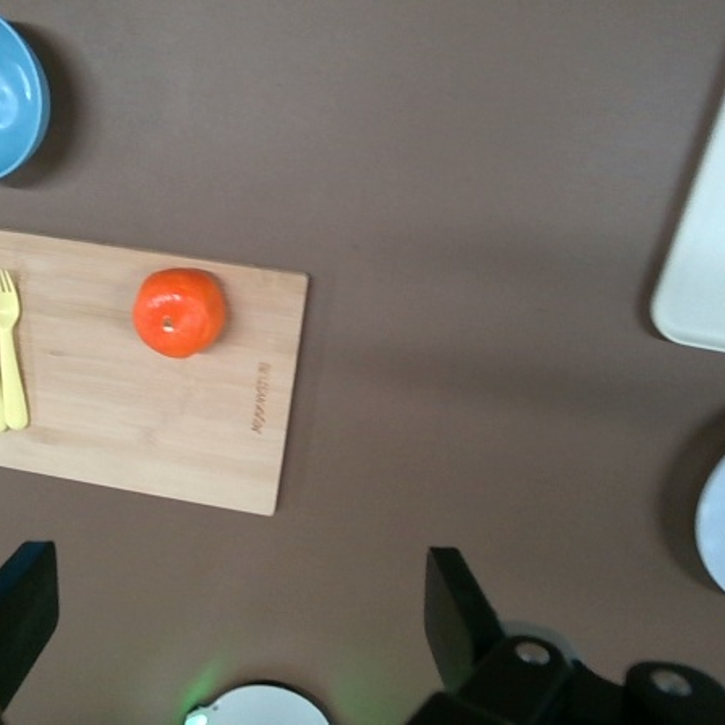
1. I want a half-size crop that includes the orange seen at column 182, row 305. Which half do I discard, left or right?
right
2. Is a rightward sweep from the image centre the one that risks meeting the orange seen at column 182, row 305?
no
